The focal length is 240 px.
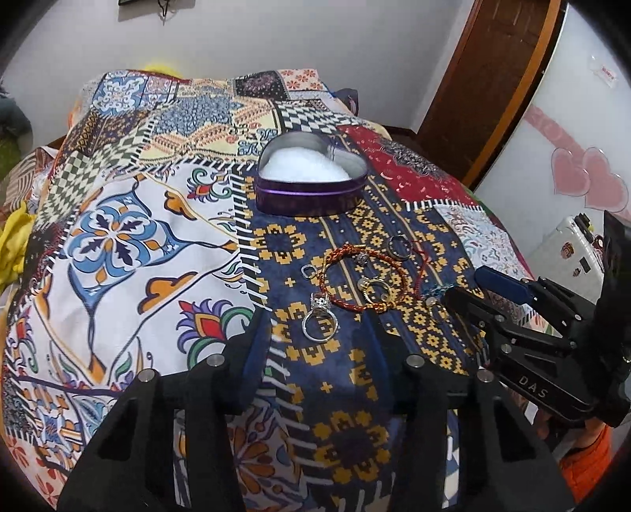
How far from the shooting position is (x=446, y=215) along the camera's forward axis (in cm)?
22.5

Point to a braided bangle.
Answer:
[361, 282]

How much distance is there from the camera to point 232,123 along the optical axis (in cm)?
25.8

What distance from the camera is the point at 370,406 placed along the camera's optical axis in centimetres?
10.9

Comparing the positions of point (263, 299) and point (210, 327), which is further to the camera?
point (263, 299)

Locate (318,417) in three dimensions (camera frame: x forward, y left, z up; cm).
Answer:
(9.8, -0.1, -7.9)

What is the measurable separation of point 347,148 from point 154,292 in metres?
0.264

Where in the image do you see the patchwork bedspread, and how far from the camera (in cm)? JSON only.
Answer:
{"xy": [118, 244], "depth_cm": 11.7}

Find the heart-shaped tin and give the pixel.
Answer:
(312, 177)

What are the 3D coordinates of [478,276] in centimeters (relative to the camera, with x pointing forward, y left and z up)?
(17.3, -13.9, -1.9)

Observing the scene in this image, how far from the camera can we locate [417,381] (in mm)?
64

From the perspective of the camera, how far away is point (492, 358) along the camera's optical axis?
100mm

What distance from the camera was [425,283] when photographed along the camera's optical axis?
0.173m

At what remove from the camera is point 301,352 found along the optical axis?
12.6cm

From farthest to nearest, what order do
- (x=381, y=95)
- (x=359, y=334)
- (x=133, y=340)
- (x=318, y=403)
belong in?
1. (x=381, y=95)
2. (x=359, y=334)
3. (x=318, y=403)
4. (x=133, y=340)

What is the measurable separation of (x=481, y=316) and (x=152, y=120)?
15.93 inches

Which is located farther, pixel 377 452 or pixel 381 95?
pixel 381 95

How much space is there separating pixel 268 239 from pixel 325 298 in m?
0.065

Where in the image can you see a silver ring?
(320, 321)

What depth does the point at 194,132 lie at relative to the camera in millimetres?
229

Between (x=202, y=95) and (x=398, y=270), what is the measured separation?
0.371m
